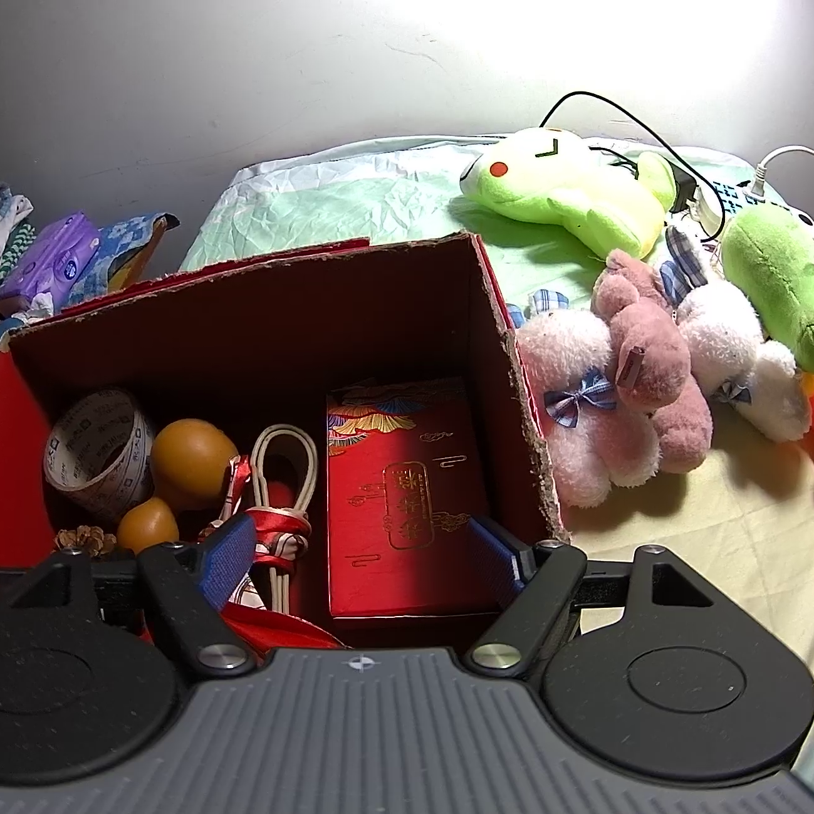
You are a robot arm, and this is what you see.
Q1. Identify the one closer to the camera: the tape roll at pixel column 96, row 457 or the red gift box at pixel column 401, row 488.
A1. red gift box

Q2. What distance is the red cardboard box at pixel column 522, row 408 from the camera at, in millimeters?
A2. 149

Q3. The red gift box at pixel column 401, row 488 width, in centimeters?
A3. 7.8

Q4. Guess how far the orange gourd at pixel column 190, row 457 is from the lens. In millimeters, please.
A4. 250

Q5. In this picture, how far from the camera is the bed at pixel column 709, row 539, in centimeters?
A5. 21.8

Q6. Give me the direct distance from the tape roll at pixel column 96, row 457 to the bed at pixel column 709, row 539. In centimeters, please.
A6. 42.7

